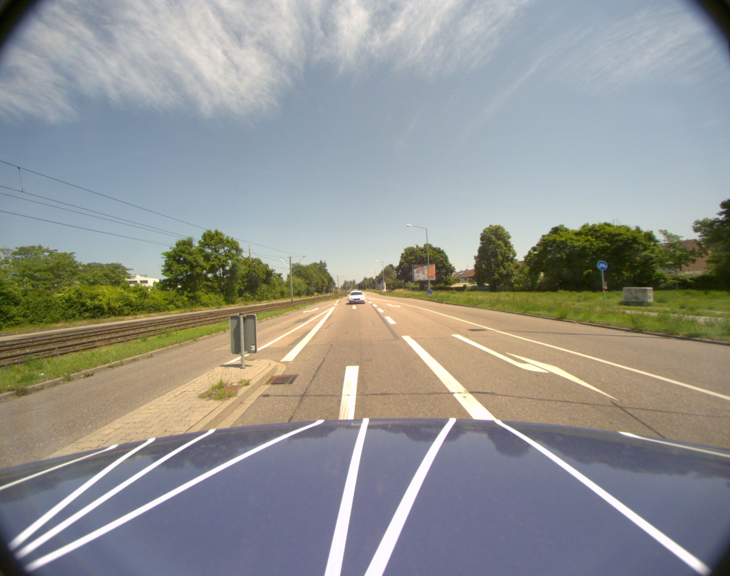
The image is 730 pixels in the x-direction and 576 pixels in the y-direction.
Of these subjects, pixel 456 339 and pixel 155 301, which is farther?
pixel 155 301

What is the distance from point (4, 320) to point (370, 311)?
23.0 m

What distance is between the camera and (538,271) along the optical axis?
140 ft

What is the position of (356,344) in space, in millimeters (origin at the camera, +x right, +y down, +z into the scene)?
(-300, 1631, 7736)

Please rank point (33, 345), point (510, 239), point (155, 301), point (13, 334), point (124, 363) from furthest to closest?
point (510, 239) → point (155, 301) → point (13, 334) → point (33, 345) → point (124, 363)

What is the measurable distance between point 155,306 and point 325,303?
59.2ft

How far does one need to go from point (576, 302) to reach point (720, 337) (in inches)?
639

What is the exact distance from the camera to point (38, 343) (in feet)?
38.0

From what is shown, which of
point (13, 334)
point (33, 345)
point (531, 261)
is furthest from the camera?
point (531, 261)

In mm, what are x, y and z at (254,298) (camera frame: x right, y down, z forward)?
(-21303, 1480, 48941)

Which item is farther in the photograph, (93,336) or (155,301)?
(155,301)

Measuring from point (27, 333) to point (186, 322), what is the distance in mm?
8673

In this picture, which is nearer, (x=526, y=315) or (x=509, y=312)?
(x=526, y=315)

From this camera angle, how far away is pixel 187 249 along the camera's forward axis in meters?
31.1

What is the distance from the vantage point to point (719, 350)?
20.5ft

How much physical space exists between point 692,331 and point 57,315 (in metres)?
34.1

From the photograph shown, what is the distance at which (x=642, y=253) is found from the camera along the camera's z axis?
32451mm

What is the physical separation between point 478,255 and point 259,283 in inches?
1832

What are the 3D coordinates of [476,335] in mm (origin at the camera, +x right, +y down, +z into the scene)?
(3748, 1525, 8713)

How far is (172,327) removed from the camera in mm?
16147

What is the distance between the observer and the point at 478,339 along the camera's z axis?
8108 millimetres

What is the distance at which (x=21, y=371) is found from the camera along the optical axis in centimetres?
649

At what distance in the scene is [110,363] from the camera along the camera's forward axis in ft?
22.2
